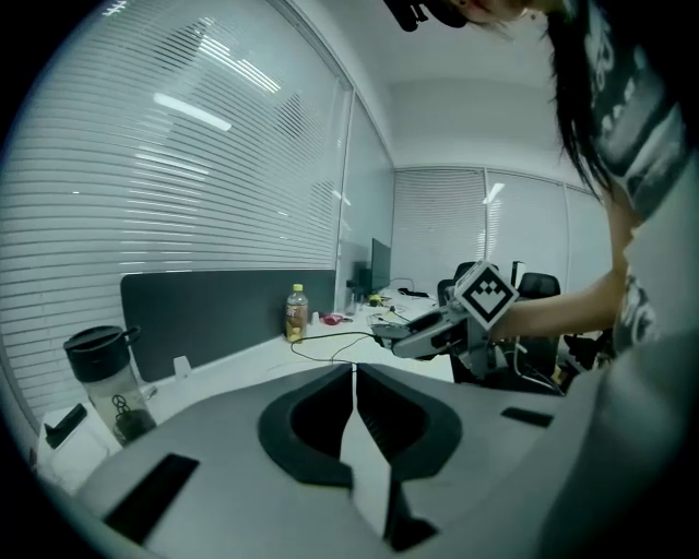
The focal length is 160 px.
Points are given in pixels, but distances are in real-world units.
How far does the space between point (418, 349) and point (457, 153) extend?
2.539 m

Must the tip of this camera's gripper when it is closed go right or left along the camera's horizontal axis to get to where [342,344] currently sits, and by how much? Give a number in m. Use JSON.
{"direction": "left", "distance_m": 0.042}

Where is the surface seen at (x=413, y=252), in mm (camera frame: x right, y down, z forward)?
(774, -343, 1981)

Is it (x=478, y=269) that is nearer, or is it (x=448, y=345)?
(x=478, y=269)

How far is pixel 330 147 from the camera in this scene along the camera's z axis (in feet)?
2.484

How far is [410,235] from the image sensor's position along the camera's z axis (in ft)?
6.507

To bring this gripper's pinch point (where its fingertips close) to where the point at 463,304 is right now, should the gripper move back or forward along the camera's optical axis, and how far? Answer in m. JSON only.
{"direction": "forward", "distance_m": 0.074}

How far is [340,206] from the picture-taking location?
0.916 m

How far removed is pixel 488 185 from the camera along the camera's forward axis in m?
1.491

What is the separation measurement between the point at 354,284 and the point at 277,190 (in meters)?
0.591

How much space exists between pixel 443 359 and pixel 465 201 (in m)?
1.996

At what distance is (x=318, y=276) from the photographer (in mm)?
743

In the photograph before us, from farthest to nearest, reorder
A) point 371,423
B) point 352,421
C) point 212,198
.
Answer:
1. point 212,198
2. point 352,421
3. point 371,423

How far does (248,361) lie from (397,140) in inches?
112.01

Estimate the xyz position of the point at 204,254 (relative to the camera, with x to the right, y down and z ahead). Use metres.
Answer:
(-0.383, -0.066, 0.344)

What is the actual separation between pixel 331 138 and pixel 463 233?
68.43 inches

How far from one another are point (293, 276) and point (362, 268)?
763mm

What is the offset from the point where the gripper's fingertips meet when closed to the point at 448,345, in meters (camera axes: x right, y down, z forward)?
(0.136, 0.044, 0.105)

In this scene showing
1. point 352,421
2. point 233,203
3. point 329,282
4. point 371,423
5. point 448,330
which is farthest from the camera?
point 329,282

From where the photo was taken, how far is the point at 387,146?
1554 mm

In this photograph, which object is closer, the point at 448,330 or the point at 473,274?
the point at 473,274

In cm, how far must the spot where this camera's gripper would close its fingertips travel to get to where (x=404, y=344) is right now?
14.9

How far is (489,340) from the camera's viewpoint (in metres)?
0.187

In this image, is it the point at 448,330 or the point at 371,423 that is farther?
the point at 448,330

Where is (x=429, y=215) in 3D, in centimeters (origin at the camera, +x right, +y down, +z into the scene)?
(96.8, -80.2, 185.8)

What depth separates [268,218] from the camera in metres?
0.516

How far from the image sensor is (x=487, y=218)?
154.6 centimetres
